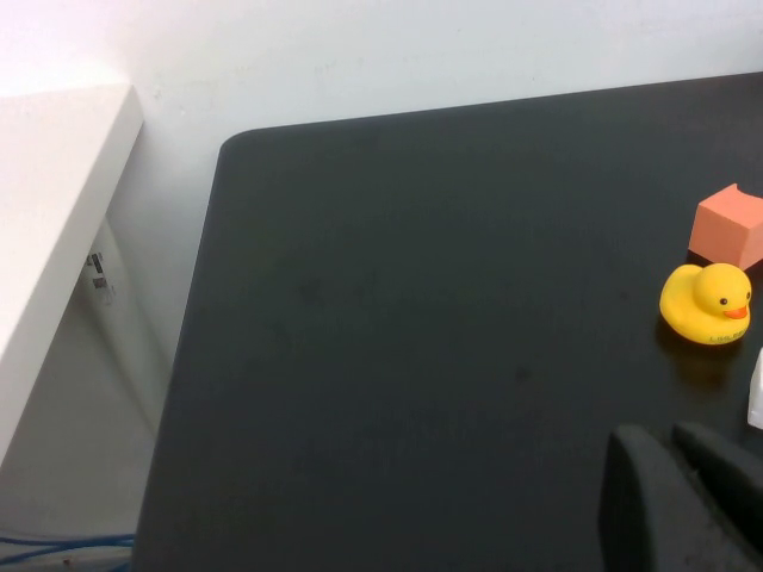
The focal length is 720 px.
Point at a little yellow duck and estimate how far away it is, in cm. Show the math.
Location: (703, 300)
Edges: (705, 267), (705, 343)
Apparent span = 343 - 267 = 76 px
True span ≈ 4.3 cm
Distance from the camera = focal length · true span / apparent span = 720 · 4.3 / 76 = 40.7 cm
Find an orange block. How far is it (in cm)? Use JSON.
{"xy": [727, 232], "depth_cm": 45.2}
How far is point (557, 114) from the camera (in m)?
0.641
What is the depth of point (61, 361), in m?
0.734
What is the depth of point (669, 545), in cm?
8.0
